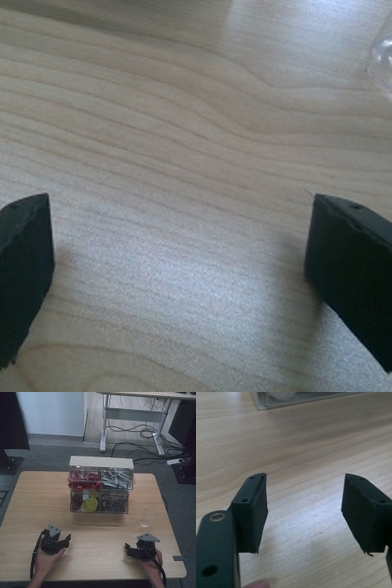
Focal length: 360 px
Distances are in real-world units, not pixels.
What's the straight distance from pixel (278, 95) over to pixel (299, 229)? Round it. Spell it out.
six centimetres
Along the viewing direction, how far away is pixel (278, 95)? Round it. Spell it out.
fourteen centimetres
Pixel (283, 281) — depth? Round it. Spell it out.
eleven centimetres
